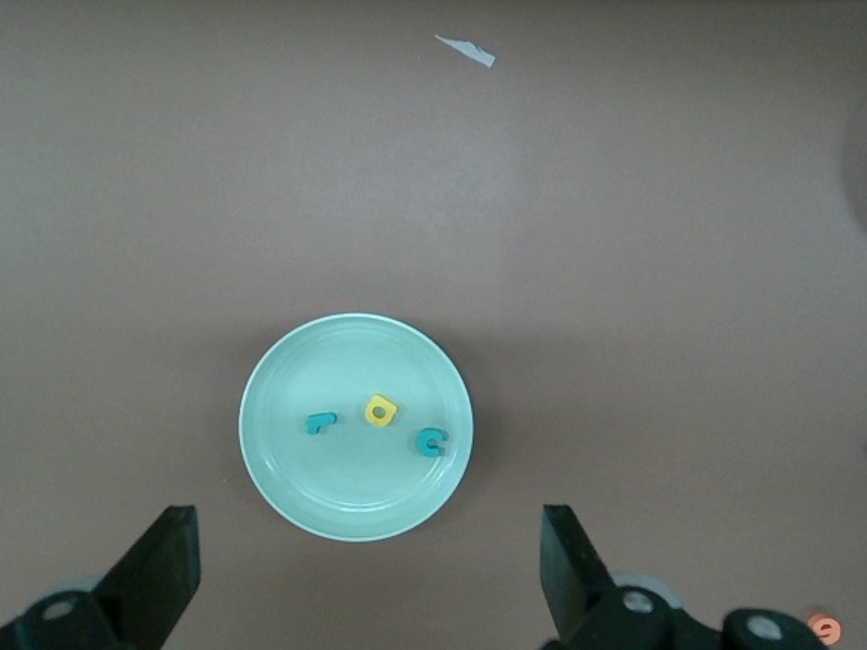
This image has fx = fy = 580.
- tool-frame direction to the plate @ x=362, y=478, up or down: down
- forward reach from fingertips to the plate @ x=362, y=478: 0.341 m
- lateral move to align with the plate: 0.031 m left
